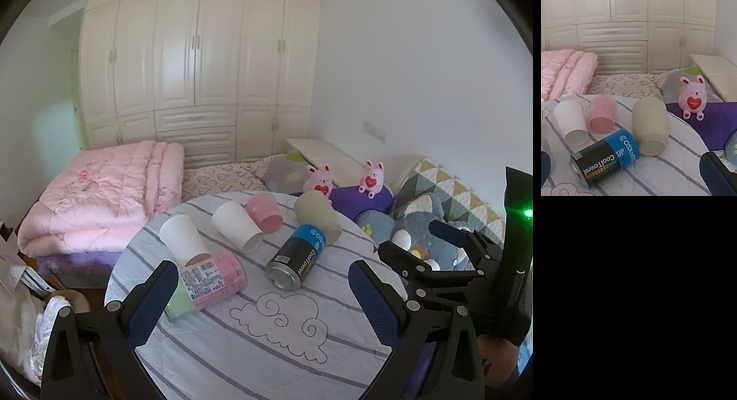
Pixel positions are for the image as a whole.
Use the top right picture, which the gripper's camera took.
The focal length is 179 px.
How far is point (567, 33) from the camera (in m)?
1.88
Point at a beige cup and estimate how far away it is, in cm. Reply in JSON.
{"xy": [650, 126], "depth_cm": 32.3}
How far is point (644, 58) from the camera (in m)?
2.01
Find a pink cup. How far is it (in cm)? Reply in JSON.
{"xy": [602, 115], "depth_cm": 37.4}
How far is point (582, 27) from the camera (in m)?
1.83
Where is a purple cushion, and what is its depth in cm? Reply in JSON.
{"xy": [723, 121], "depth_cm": 65.8}
